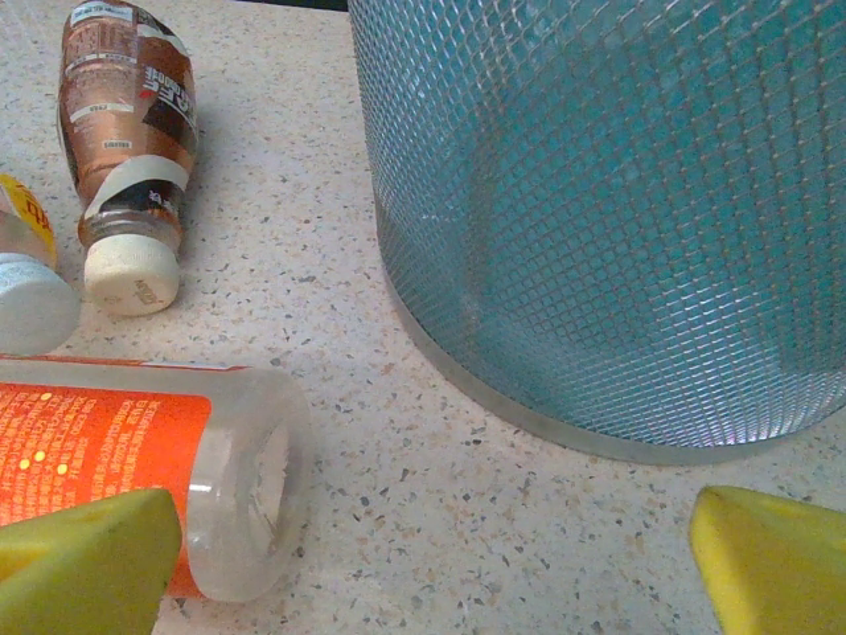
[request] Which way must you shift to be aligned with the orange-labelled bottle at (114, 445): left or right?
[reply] left
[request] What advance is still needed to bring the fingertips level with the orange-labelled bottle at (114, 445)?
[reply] approx. 2.0 cm
